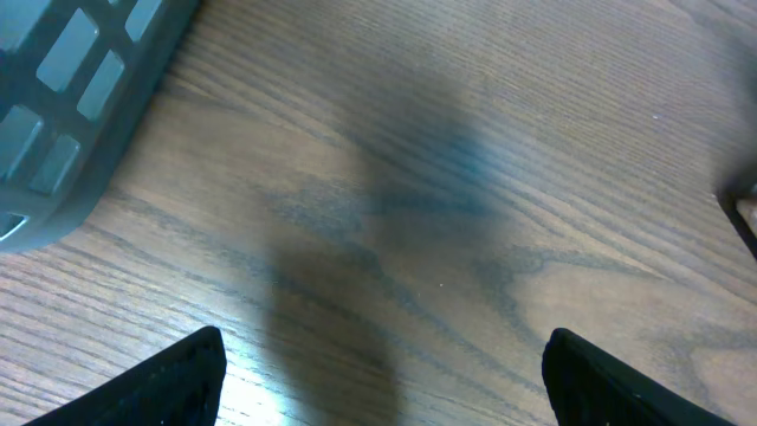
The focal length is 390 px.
Must the end effector translate rightward to align with the grey plastic basket at (85,47)? (yes/no) no
What's the vertical misalignment between the gripper heading and the grey plastic basket at (85,47), seen in the wrist cam? (Unit: centimetres) Count up as positive. 6.6
Teleop check — nudging the hand 5cm forward, would it still be short of the grey plastic basket at (85,47)? (yes/no) yes
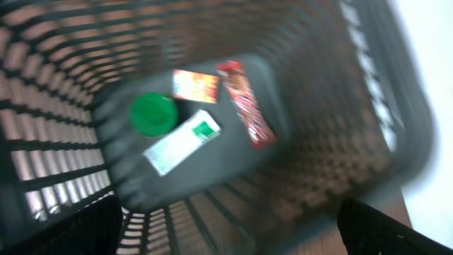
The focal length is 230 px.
Must the end effector translate rightward to align with the ribbed green lid at (153,110)? (yes/no) no
Teleop check — nudging the hand 43cm forward, would it still be short of the ribbed green lid at (153,110)? (yes/no) no
